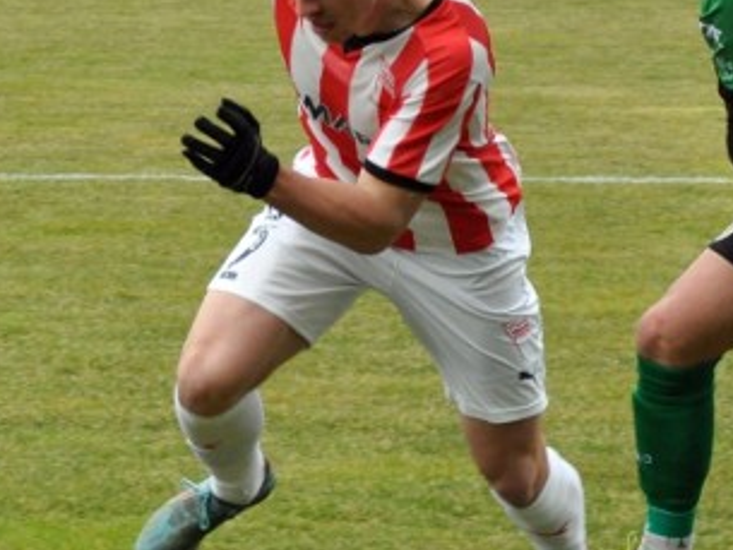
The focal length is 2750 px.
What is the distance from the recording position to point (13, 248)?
9489 mm

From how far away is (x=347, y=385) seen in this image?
769 cm

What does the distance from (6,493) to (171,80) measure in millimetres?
7317

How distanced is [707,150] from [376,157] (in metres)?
6.78

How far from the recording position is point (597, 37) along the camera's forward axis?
52.1ft

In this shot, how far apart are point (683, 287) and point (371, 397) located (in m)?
2.24

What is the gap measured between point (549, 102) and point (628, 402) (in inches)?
226

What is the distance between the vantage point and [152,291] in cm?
883

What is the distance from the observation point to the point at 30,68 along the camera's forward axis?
14.2 metres

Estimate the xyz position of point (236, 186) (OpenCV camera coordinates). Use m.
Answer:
(-0.21, -0.15, 4.55)

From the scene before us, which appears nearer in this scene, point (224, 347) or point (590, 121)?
point (224, 347)

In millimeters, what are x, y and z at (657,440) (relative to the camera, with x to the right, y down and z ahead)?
(579, 330, 5478)

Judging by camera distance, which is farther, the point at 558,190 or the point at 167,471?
the point at 558,190

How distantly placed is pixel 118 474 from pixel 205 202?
380 cm

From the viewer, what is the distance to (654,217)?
33.5 feet

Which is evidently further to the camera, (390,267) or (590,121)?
(590,121)

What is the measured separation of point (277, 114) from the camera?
12.5m

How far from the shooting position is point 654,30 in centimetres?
1629

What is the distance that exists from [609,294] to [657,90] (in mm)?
4858

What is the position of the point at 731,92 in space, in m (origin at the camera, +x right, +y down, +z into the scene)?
(0.66, -0.33, 4.95)

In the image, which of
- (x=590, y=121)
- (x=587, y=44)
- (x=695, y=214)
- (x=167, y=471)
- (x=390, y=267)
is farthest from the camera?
(x=587, y=44)

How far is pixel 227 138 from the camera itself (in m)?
4.53

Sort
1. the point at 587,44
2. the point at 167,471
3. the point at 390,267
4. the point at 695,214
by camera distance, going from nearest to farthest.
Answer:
the point at 390,267 → the point at 167,471 → the point at 695,214 → the point at 587,44
